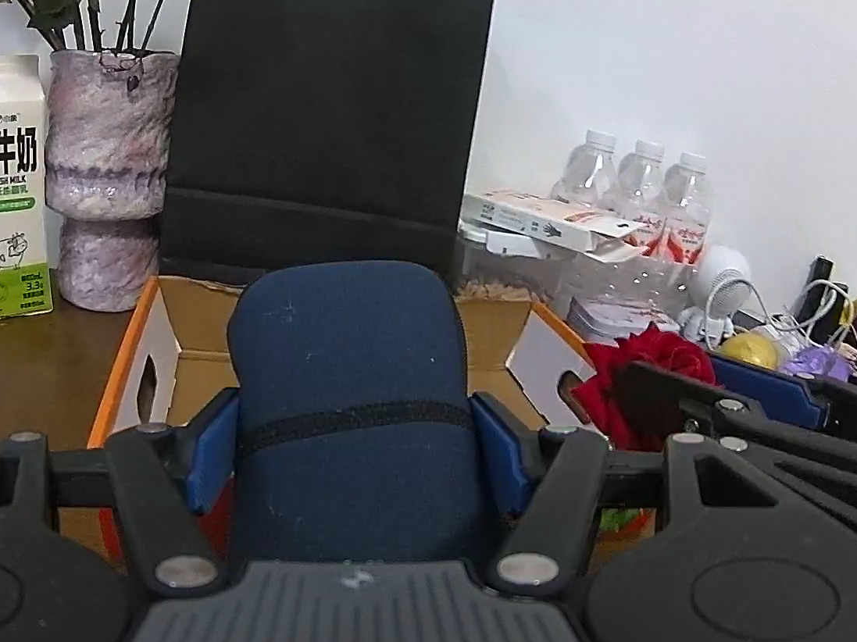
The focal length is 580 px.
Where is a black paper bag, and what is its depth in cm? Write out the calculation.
Pixel: (330, 113)
Edges: (174, 111), (468, 152)
Apparent span = √((468 - 174)² + (152 - 111)²) = 297 px
Real span ≈ 24.7 cm
Depth = focal length × real span / apparent span = 580 × 24.7 / 297 = 48.2 cm
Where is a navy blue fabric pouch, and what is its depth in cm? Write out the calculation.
Pixel: (345, 347)
Edges: (239, 412), (471, 411)
Apparent span = √((471 - 239)² + (412 - 411)²) = 232 px
Real span ≈ 5.6 cm
Depth = focal length × real span / apparent span = 580 × 5.6 / 232 = 14.0 cm
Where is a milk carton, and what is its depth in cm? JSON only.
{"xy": [5, 191], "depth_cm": 42.9}
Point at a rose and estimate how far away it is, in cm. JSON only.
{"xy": [685, 358], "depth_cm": 17.3}
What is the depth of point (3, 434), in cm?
32.1
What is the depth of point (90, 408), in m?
0.370
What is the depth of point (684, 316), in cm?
61.1
